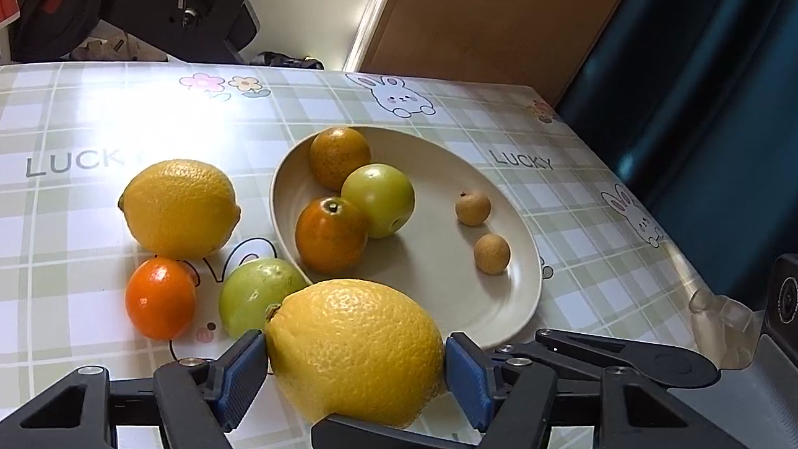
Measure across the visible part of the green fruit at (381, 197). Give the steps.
Real size ≈ 4.1 cm
Edges: (361, 168), (401, 226)
Size in the image = √((401 − 361)² + (226 − 168)²) = 70 px
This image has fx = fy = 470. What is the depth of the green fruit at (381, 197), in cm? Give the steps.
Distance = focal length × real size ÷ size in the image = 470 × 4.1 ÷ 70 = 27.5 cm
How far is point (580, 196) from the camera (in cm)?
43.7
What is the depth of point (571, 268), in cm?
34.9
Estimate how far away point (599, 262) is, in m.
0.369
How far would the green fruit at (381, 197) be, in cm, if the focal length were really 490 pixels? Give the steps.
Distance = focal length × real size ÷ size in the image = 490 × 4.1 ÷ 70 = 28.7 cm
